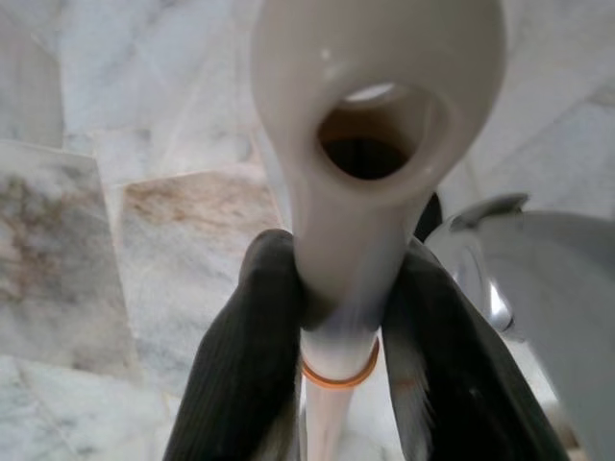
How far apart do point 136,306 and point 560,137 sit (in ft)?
2.520

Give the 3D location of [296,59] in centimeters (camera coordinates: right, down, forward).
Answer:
(-0.2, -3.0, 6.8)

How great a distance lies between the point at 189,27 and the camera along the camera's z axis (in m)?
0.630

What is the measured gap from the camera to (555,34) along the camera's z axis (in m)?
0.557

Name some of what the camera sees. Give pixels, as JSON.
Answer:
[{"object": "white plastic handle", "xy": [374, 124]}]

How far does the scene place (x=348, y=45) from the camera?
64 millimetres

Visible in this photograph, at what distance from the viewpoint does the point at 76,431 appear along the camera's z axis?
2.721ft

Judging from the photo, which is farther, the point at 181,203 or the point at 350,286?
the point at 181,203

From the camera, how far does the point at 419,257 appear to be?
0.078 meters

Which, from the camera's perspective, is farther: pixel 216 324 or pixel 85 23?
pixel 85 23

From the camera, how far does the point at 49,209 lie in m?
0.728

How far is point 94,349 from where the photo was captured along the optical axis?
770 millimetres

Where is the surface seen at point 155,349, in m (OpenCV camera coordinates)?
(-0.297, 0.230, 0.743)

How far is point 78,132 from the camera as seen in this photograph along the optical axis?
0.695 m

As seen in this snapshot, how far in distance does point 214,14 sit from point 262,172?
0.260m

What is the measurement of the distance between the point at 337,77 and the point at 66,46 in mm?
797

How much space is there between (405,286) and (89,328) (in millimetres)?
842
